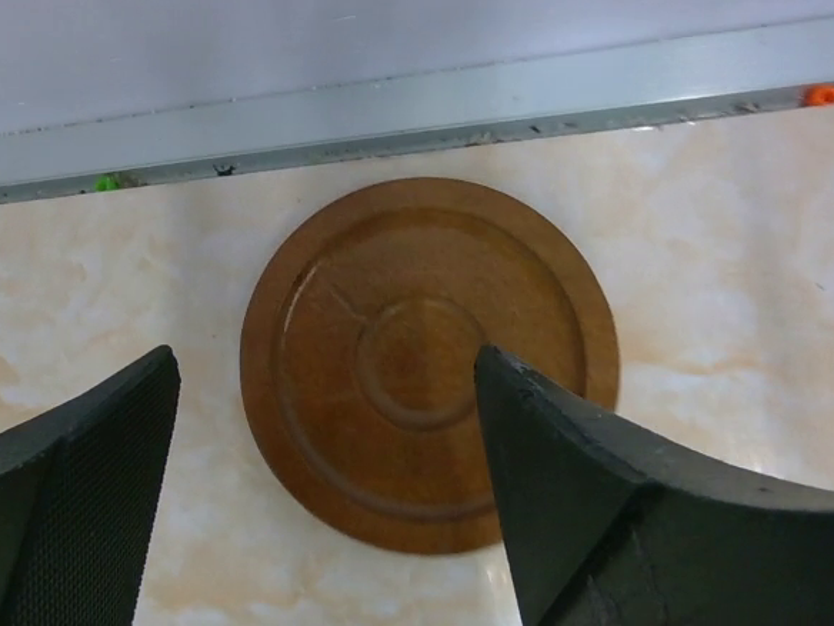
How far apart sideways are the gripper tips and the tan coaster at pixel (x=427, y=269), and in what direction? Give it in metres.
0.031 metres to the right or so.
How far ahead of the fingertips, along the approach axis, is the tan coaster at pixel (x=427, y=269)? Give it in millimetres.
Something like 44 millimetres.
